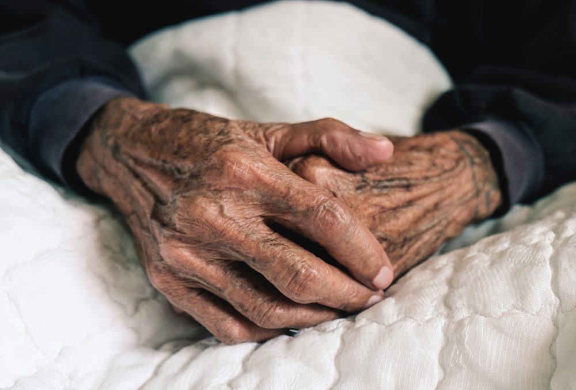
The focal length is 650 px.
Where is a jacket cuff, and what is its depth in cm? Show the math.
Pixel: (66, 120)
Edges: (36, 164), (96, 76)
Apparent size = √((96 - 36)² + (164 - 76)²) = 107 px
True size ≈ 6.0 cm
Depth = focal length × true size / apparent size = 650 × 6.0 / 107 = 36.4 cm
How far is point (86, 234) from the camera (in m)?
0.320
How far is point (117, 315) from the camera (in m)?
0.304
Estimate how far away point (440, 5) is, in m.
0.474
